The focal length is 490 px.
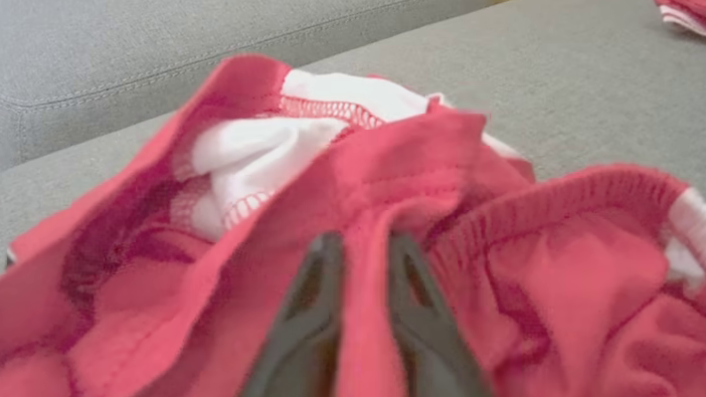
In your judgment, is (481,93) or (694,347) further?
(481,93)

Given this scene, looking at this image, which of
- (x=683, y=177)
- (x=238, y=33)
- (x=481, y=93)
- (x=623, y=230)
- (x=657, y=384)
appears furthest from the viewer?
(x=238, y=33)

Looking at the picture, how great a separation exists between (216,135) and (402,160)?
0.05m

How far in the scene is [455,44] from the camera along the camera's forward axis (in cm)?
32.9

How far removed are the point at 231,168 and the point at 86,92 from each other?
0.35 metres

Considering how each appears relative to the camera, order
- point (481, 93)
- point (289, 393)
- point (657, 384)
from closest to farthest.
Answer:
1. point (289, 393)
2. point (657, 384)
3. point (481, 93)

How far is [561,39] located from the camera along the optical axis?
31.7cm

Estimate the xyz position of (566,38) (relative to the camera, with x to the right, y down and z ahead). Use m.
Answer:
(0.140, -0.105, 0.319)

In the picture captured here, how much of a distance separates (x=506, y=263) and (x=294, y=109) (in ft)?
0.25

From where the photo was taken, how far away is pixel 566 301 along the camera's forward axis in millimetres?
119

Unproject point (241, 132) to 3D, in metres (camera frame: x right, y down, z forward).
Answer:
(-0.027, -0.016, 0.123)

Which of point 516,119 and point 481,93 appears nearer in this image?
point 516,119

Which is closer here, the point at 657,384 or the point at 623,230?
the point at 657,384

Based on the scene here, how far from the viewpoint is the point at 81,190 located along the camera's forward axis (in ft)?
0.74

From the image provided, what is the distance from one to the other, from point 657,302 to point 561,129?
0.398 ft

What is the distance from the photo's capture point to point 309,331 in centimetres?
7.7

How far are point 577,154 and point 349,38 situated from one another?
0.33 metres

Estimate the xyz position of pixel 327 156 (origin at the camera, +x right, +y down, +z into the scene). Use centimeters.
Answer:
(-0.6, -1.0, 11.4)

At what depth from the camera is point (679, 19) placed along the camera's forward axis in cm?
30.2

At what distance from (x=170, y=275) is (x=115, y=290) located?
0.51 inches

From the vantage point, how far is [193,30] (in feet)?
1.48

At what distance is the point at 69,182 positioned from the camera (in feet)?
0.77

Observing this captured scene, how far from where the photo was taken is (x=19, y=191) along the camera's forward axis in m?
0.23
